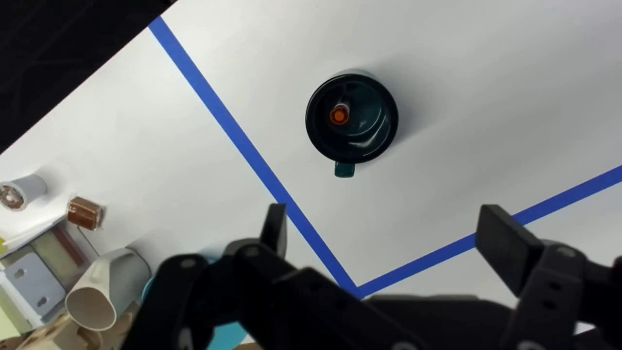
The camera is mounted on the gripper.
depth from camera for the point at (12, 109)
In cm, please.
approximately 152.0 cm
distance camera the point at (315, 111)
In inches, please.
approximately 15.8 in
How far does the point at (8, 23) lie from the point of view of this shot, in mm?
approximately 1381 mm
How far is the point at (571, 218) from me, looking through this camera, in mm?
approximately 517 mm
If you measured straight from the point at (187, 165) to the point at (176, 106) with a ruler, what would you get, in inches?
approximately 3.5 in
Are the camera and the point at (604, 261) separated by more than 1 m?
no
